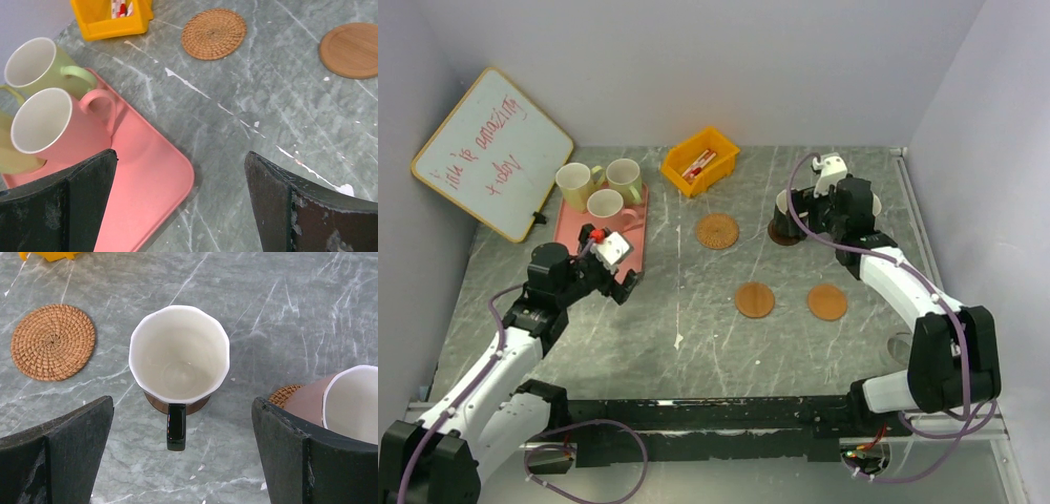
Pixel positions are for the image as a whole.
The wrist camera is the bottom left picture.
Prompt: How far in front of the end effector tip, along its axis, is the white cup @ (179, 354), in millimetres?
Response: Roughly 118 mm.

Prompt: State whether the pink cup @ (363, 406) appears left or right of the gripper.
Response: Right.

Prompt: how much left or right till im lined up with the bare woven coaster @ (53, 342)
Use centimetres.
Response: Left: 17.6 cm.

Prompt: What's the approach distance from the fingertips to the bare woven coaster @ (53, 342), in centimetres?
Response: Roughly 14.7 cm.

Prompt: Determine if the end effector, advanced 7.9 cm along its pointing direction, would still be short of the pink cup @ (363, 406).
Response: No.

